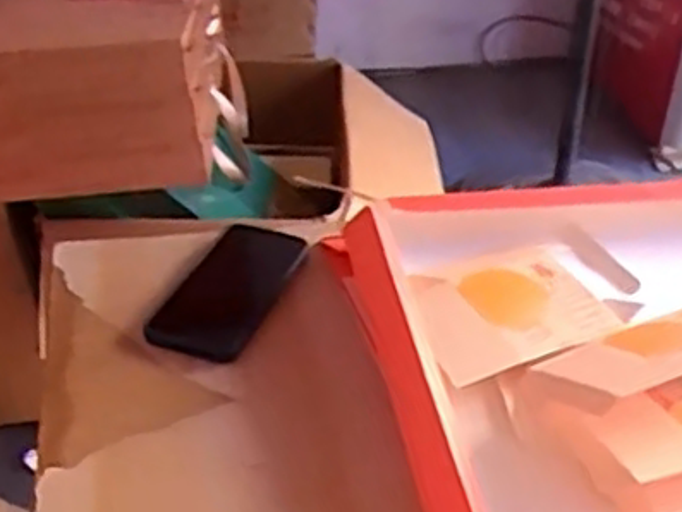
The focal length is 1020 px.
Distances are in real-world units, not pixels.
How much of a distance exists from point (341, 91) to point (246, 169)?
1.011 feet

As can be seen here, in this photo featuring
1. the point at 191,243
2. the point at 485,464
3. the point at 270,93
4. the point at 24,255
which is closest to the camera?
the point at 485,464

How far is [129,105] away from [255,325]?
0.58 m

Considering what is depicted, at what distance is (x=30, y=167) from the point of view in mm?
1329

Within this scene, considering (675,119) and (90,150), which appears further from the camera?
(675,119)

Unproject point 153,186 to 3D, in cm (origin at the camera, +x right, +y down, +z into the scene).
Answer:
(-26.1, -9.8, 140.5)

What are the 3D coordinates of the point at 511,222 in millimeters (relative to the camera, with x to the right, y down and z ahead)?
(131, -26, 816)

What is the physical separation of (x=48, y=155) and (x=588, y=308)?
2.685 ft

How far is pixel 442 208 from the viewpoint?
0.81 metres

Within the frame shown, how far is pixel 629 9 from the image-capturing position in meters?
2.64

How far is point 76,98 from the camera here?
1240 millimetres

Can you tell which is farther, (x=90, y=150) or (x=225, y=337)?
(x=90, y=150)

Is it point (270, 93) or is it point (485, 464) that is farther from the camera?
point (270, 93)

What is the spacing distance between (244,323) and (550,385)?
236mm

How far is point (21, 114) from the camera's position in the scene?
4.074 feet

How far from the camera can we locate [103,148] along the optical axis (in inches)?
51.85

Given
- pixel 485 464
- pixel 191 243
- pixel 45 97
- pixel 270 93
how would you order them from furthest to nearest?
pixel 270 93, pixel 45 97, pixel 191 243, pixel 485 464

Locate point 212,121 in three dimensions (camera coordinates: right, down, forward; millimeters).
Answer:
(-196, -205, 1538)

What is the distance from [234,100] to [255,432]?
1.00 m

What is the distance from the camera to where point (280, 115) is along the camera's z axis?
6.226ft

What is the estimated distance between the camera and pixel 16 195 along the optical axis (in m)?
1.38

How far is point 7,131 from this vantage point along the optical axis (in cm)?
127.0

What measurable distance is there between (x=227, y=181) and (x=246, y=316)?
2.824ft
